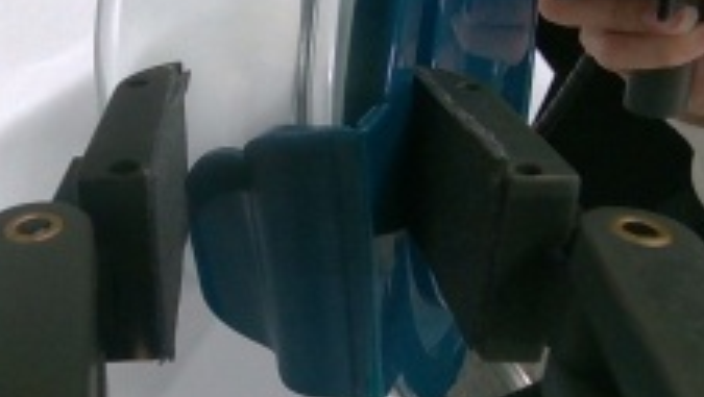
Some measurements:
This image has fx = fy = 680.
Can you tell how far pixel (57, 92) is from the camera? about 7.9in
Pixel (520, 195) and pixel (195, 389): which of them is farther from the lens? pixel (195, 389)
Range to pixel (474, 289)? about 3.6in
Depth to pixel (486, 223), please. about 3.5in
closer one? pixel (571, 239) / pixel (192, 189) pixel (571, 239)
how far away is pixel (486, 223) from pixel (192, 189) about 1.8in
